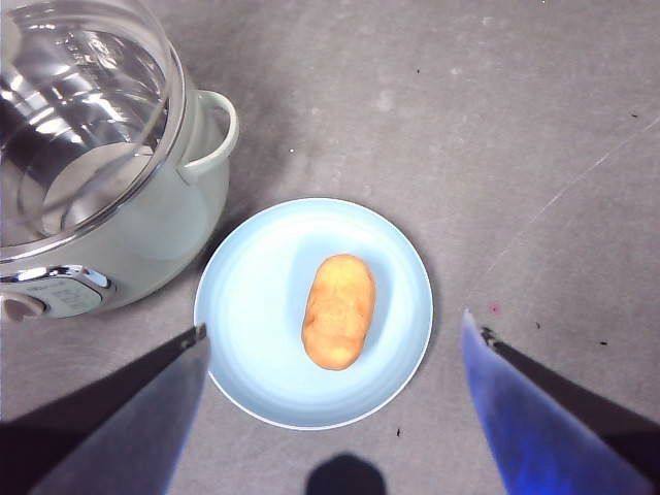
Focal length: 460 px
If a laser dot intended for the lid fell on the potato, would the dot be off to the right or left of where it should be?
right
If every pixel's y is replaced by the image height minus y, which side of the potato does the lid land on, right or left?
left
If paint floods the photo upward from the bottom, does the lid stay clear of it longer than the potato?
yes
